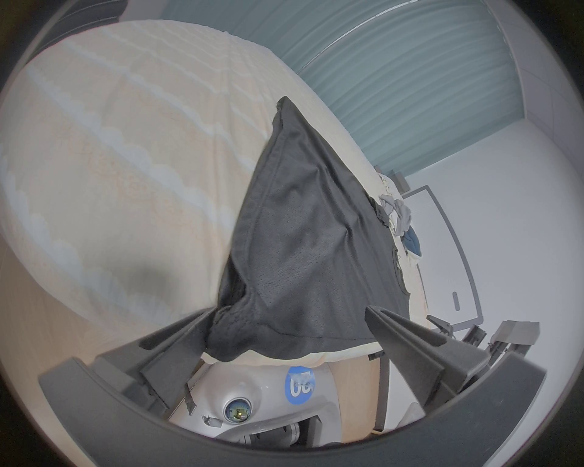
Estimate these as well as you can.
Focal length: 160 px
Compare the spot at pixel [261, 251] with the spot at pixel [365, 143]: which one is closer to the camera? -> The spot at pixel [261, 251].
Say which is nearer to the lens: the spot at pixel [292, 166] or the spot at pixel [372, 242]. -> The spot at pixel [292, 166].
How far into the scene is the spot at pixel [374, 247], counting from the camera? -> Approx. 35.2 cm.
Say the depth of the spot at pixel [328, 215]. -> Approx. 22.6 cm.
So is the spot at pixel [335, 184] further from the camera than 50 cm, would you say? (Y/N) -> N.
Give me the direct distance from the spot at pixel [365, 143] to the spot at pixel [374, 247]. -> Approx. 164.3 cm.
